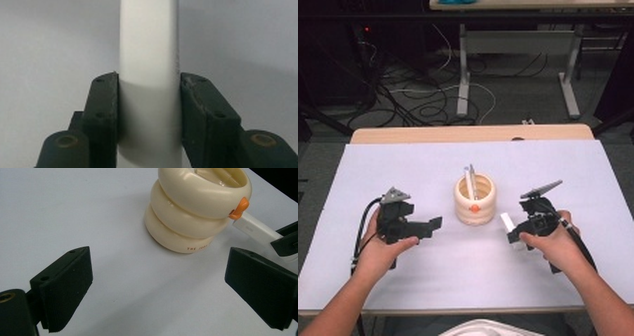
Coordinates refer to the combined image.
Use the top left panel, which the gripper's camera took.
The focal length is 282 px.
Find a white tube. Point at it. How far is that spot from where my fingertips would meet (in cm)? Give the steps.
Where the fingertips would meet: pixel (146, 96), depth ≈ 11.2 cm
White tube: pixel (149, 48), depth ≈ 8.1 cm
Ahead = object depth − fingertip depth = 8.1 − 11.2 = -3.1 cm
Right of the fingertips ≈ -0.2 cm
Down from the fingertips ≈ -1.6 cm
Distance = √(ahead² + right² + down²) = √((-3.1)² + (-0.2)² + (-1.6)²) = 3.5 cm
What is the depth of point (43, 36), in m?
0.168
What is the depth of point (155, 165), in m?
0.083
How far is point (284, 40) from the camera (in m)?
0.122
